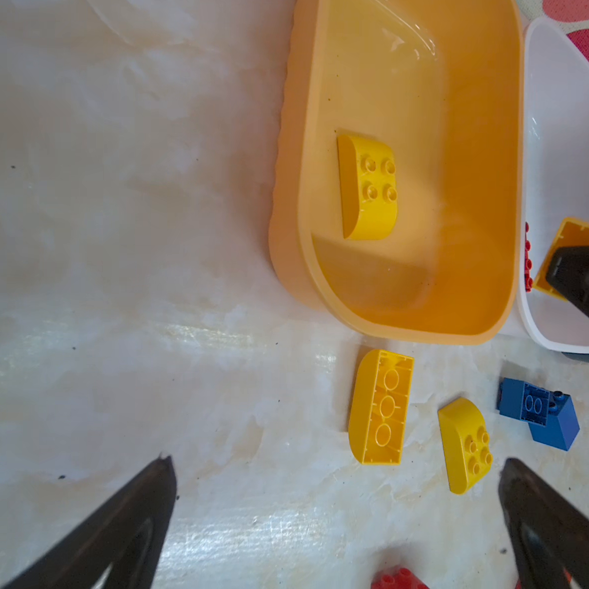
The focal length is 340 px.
Query: If you stood beside the camera facing the same way as the lens, which side is the yellow tub near <405, 64> on, right or left? Format: JSON
Result: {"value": "right"}
Query: After flipping this image so left swaps with right, is the yellow tub near <405, 64> on the left or right? Format: JSON
Result: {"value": "left"}
